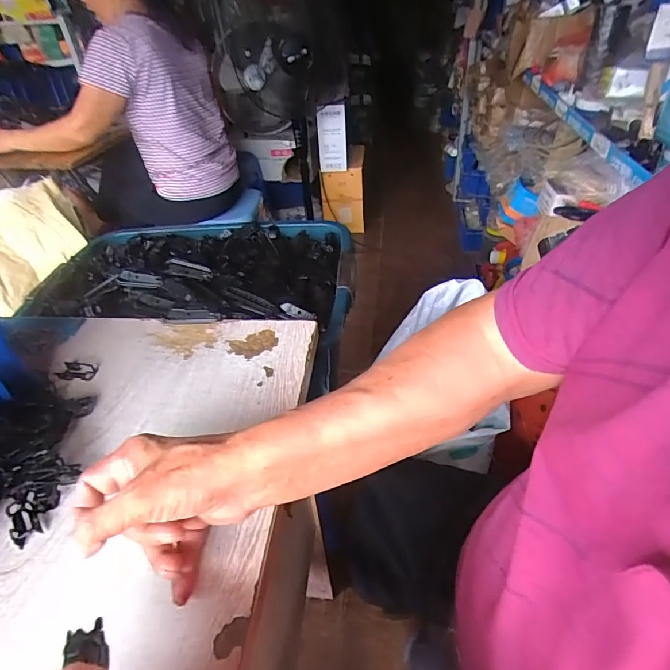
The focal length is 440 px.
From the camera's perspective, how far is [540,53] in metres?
1.206

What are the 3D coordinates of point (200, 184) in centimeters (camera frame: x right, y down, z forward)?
(-44.5, -49.6, 146.1)

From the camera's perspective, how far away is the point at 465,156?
85.49 inches

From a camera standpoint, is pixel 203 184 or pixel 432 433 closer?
pixel 432 433

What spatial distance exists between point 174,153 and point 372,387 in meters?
1.343

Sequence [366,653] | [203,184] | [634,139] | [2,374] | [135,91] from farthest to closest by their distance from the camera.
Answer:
[203,184], [135,91], [366,653], [634,139], [2,374]

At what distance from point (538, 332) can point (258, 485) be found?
0.220 metres

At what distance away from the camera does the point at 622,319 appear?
25.0cm

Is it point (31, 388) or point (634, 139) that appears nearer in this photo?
point (31, 388)

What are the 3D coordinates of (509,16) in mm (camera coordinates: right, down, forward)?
(586, -1067, 1482)

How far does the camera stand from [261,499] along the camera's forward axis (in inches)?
12.04

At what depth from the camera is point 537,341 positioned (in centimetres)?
30.9

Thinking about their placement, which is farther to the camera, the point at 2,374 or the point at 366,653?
the point at 366,653

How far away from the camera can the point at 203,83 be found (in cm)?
147.0

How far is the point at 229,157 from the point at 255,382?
1.261 meters

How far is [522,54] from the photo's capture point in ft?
4.063

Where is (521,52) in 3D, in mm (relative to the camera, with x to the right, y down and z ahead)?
(523, -794, 1242)

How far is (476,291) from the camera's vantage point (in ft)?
2.767

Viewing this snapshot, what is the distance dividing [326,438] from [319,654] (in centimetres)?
83.1

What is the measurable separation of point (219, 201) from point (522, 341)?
1400mm

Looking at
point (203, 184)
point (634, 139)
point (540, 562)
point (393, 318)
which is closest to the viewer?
point (540, 562)

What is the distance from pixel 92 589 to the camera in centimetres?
33.4

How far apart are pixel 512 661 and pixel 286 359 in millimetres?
334
